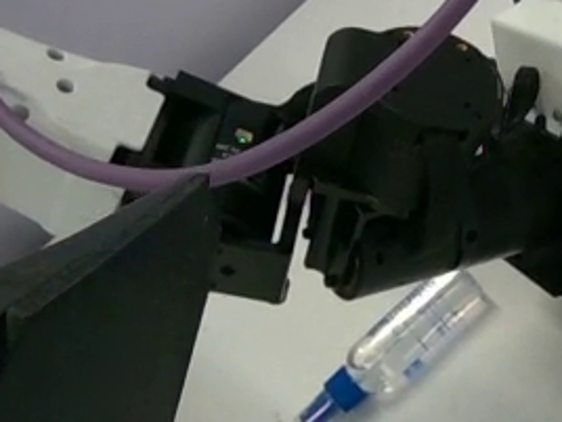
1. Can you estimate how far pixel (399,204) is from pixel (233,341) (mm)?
312 mm
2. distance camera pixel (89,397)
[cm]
10.8 cm
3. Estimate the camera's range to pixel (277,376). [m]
0.558 m
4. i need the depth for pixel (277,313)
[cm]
59.5 cm
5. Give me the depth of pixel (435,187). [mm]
313 mm
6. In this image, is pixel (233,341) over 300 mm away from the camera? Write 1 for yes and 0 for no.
1
